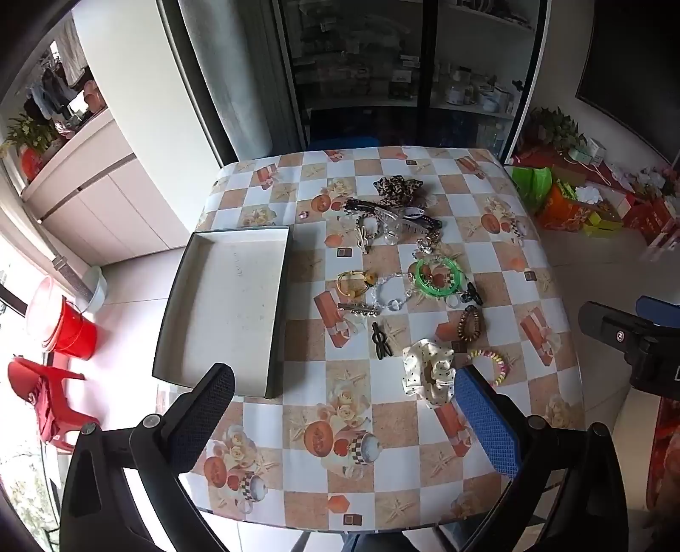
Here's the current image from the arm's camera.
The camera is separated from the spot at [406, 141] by 989 mm.
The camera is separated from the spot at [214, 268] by 454 mm.
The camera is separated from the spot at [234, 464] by 304 mm.
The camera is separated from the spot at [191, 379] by 361 mm.
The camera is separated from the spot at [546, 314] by 363 mm.
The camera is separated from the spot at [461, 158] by 565 mm.
